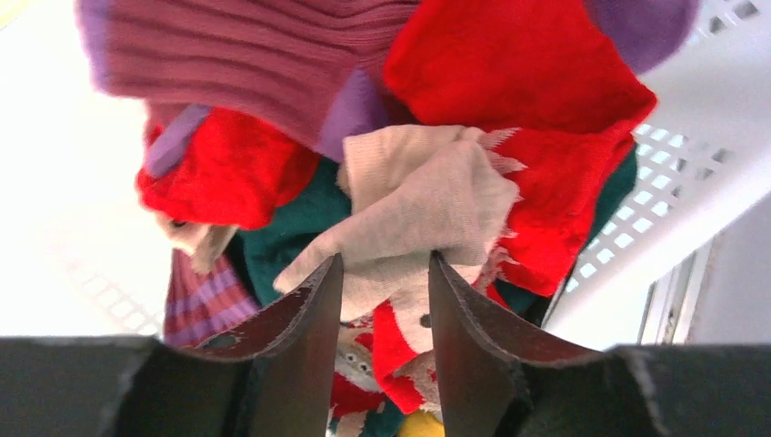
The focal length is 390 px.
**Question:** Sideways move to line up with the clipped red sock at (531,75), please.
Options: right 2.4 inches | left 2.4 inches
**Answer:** right 2.4 inches

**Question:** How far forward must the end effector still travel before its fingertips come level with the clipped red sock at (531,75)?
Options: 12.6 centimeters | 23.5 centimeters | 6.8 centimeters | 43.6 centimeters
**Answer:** 6.8 centimeters

